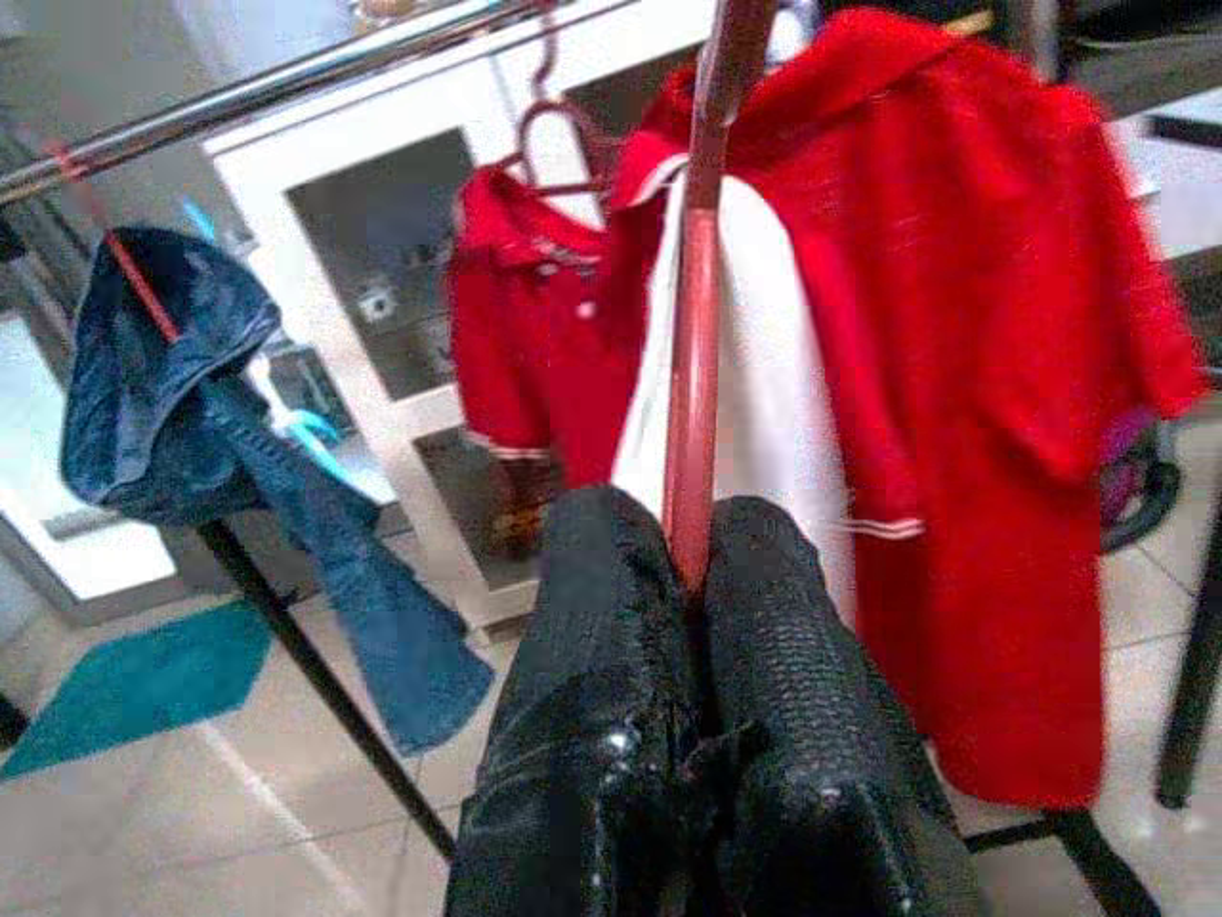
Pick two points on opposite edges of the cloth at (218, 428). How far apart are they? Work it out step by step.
Physical span ≈ 35.2 cm
Edges: (78, 317), (461, 620)
Span in the image = √((461 − 78)² + (620 − 317)²) = 488 px
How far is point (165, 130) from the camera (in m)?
0.502
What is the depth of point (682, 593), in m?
0.077
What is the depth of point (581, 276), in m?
0.557
